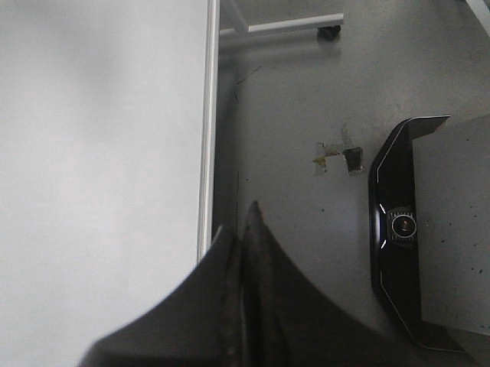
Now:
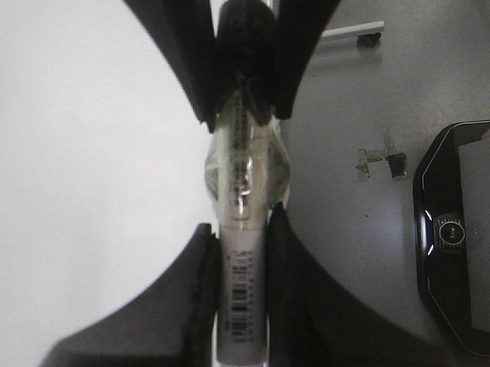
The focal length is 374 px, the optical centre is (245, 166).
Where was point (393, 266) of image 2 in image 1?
[347, 260]
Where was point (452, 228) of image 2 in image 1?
[405, 221]
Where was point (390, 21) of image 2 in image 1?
[350, 14]
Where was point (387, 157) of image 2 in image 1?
[343, 151]
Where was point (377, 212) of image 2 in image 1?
[333, 206]
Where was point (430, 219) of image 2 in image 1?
[384, 212]
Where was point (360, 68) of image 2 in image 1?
[320, 61]
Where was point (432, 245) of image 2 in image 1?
[385, 239]
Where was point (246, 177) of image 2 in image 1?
moved
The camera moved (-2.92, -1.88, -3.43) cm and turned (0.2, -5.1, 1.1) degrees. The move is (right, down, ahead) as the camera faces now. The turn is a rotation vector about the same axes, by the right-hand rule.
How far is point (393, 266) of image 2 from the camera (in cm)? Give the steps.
Same point in image 1: (347, 260)
Lens distortion: small
With the camera's turn undone = (347, 260) rotated by (-0.2, 5.1, -1.1) degrees = (386, 262)
Shift in x = 386 − 393 = -7 px, too small to triangulate
Estimated depth ≈ 98.5 cm
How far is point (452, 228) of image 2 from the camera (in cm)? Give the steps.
Same point in image 1: (405, 221)
Lens distortion: small
With the camera's turn undone = (405, 221) rotated by (-0.2, 5.1, -1.1) degrees = (447, 221)
Shift in y = 221 − 228 = -7 px, too small to triangulate
Estimated depth ≈ 83.3 cm
